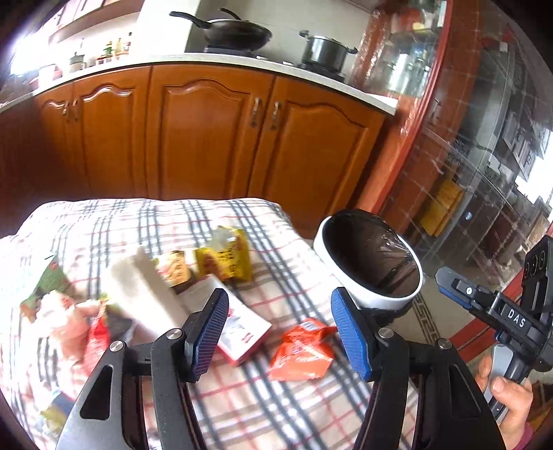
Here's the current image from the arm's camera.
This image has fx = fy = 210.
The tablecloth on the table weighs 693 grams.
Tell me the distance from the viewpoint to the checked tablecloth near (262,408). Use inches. 5.5
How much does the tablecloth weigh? The tablecloth weighs 693 grams.
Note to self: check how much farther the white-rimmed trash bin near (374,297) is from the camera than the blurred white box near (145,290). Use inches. 4.4
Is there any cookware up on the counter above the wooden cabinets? Yes, there is.
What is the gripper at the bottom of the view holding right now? Nothing
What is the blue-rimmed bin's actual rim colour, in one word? White
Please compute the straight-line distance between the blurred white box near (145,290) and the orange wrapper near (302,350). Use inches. 5.6
